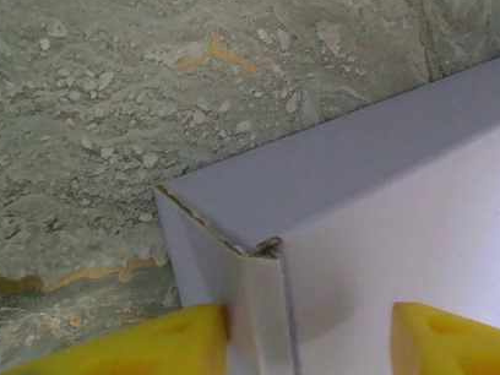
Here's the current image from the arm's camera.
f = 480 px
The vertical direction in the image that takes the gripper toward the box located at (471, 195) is up.
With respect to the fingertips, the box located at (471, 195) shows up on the right side of the frame.
